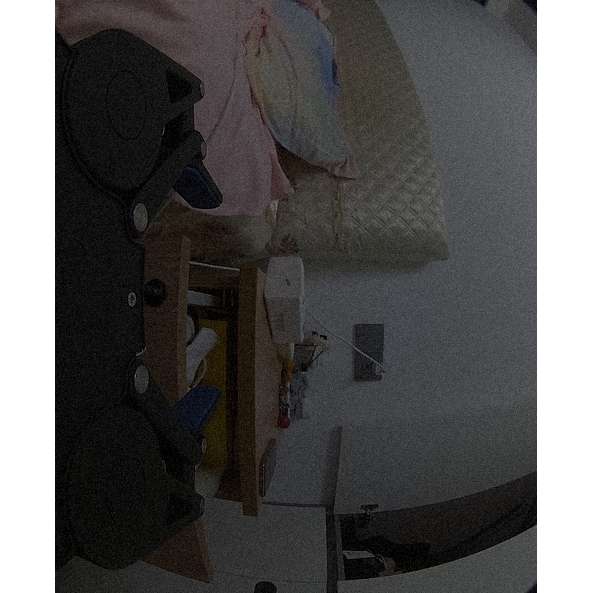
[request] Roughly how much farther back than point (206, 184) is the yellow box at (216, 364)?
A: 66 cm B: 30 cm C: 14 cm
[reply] B
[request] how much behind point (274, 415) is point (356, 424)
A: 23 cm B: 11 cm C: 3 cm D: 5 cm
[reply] A
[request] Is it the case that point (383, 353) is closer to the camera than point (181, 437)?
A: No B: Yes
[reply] A
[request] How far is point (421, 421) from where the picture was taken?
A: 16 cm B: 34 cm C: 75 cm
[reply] C
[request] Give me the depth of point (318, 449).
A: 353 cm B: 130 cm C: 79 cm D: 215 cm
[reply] C
